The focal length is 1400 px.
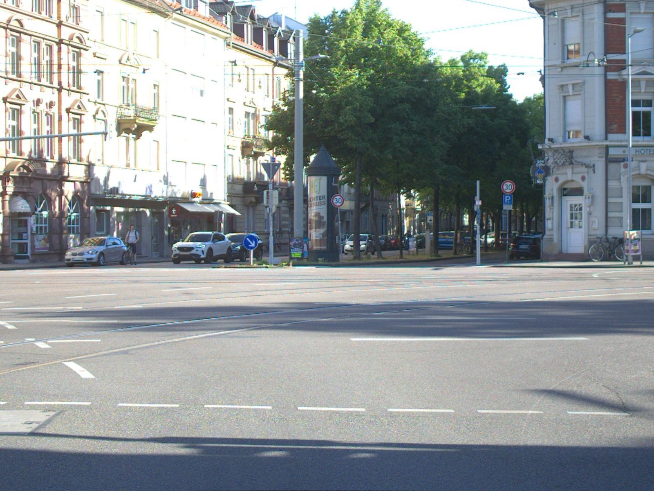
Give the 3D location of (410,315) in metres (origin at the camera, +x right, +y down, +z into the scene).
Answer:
(1.25, 1.05, 21.02)

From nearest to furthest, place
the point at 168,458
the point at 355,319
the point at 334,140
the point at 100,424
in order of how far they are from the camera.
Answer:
the point at 168,458
the point at 100,424
the point at 355,319
the point at 334,140

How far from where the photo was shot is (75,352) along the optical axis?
14927 mm

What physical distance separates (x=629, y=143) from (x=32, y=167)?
2889 cm

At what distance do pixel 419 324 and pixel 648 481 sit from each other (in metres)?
10.8

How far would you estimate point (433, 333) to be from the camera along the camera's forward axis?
714 inches

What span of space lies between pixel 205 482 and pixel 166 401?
127 inches

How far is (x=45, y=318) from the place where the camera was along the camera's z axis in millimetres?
20030

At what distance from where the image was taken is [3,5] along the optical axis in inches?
2607

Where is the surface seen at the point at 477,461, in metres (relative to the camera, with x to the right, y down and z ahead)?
(0.95, 1.35, 8.86)

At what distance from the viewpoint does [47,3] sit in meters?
70.7

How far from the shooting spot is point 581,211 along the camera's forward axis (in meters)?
59.4

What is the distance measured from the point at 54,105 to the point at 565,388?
2429 inches

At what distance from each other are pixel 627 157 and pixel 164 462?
51153 millimetres

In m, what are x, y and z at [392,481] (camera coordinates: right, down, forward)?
(0.38, 1.36, 8.15)

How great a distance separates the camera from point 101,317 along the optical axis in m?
20.2

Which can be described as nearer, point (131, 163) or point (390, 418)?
point (390, 418)

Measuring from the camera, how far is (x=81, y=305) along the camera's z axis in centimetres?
2366

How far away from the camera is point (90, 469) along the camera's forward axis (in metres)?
8.26

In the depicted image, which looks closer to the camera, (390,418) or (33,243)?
(390,418)

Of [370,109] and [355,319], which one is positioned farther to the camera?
[370,109]

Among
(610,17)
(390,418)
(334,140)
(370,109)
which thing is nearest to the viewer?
(390,418)

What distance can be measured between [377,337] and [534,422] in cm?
695
